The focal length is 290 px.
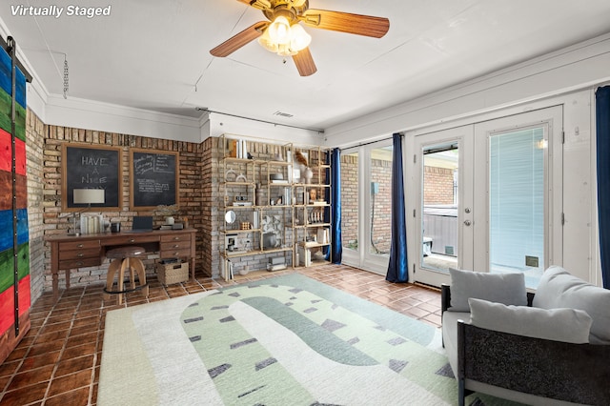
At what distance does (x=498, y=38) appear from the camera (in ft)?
8.16

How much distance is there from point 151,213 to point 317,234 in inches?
115

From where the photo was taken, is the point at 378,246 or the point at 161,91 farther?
the point at 378,246

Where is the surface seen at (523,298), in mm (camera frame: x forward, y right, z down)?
(2033, 1560, 683)

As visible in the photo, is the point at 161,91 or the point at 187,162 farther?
the point at 187,162

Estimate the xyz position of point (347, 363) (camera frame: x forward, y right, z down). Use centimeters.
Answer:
(214, 32, 121)

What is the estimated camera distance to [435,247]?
4.22 m

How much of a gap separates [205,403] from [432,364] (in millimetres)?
1602

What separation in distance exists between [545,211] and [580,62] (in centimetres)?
141

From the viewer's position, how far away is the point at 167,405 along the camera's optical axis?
1718mm

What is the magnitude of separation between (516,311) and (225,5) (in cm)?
267

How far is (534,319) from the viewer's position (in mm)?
1456

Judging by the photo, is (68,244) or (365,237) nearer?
(68,244)

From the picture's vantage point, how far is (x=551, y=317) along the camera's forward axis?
143 cm

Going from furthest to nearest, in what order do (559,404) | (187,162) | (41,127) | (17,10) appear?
(187,162)
(41,127)
(17,10)
(559,404)

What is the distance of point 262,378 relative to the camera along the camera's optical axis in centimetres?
196

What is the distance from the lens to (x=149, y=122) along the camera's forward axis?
179 inches

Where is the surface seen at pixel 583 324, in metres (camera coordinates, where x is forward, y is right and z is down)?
(1.36, 1.33, 0.58)

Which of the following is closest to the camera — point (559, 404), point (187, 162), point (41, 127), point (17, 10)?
point (559, 404)

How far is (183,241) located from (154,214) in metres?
0.83

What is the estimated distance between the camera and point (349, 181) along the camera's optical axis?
563 cm

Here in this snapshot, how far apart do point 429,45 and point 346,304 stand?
2.82 metres

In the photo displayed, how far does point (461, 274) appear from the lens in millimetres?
2189
